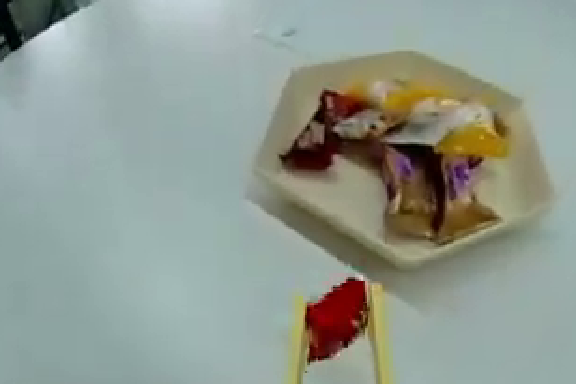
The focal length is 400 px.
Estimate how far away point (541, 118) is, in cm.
33.1
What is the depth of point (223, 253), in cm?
23.9
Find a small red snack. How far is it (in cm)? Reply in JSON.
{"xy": [335, 319], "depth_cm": 13.7}
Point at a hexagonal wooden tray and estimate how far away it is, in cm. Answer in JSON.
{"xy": [346, 197], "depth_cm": 26.0}
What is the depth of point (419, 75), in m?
0.322
